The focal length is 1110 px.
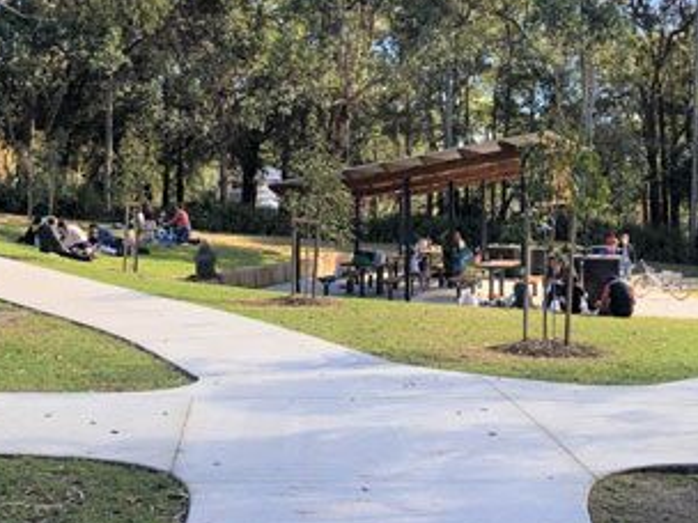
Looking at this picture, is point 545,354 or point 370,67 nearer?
point 545,354

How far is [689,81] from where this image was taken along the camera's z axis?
46823mm

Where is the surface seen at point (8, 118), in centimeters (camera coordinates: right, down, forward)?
(-1248, -528, 4108)

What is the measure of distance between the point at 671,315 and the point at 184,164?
3737cm

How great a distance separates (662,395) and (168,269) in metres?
17.4

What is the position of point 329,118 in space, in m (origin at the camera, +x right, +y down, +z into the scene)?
(-0.67, -4.95, 38.14)

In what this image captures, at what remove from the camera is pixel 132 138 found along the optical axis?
2501 cm

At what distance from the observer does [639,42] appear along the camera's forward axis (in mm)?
43573

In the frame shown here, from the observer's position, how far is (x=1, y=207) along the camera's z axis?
39904mm

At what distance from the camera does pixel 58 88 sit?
40.9 metres

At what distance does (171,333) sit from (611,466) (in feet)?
20.0

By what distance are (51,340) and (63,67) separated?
102ft

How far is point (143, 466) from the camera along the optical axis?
5940 mm

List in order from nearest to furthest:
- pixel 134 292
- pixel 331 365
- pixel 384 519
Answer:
pixel 384 519, pixel 331 365, pixel 134 292

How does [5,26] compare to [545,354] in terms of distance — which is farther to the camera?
[5,26]

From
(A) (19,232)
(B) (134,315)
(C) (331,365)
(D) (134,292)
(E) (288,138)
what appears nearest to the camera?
(C) (331,365)

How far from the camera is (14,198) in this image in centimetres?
3977

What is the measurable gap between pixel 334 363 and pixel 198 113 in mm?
35361

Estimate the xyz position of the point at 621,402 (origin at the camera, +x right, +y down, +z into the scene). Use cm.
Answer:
(197, 102, 802)

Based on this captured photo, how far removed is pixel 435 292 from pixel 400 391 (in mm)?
13080

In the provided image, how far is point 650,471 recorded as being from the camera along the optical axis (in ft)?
19.8

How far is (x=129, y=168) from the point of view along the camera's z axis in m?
22.2

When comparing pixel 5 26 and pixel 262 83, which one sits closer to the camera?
pixel 5 26
